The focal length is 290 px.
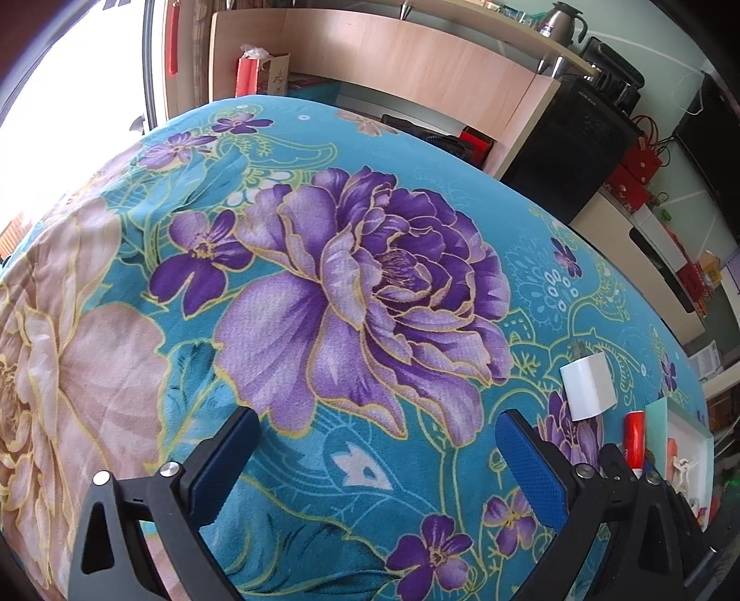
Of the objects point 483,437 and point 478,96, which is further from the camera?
point 478,96

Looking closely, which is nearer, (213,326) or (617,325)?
(213,326)

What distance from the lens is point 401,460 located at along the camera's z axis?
12.1 centimetres

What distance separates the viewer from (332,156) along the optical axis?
0.715 feet

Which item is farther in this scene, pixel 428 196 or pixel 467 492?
pixel 428 196

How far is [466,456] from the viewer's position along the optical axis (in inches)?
5.12

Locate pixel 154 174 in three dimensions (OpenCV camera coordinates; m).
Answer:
(-0.183, -0.126, 0.157)

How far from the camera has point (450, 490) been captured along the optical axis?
118mm

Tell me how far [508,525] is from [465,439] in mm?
60

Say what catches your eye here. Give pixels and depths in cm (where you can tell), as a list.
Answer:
- box (657, 426)
- tube (635, 437)
- charger (588, 386): 14.9 cm

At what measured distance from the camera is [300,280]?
15.1cm

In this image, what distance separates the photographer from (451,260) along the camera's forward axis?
191 mm

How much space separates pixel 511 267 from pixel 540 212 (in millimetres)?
125

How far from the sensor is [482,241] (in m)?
0.21

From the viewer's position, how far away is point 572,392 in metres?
0.16

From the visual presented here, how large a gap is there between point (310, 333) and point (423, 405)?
67mm

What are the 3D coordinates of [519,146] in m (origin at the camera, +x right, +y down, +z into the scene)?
(0.423, -0.526, 0.632)

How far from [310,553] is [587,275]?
0.32 m
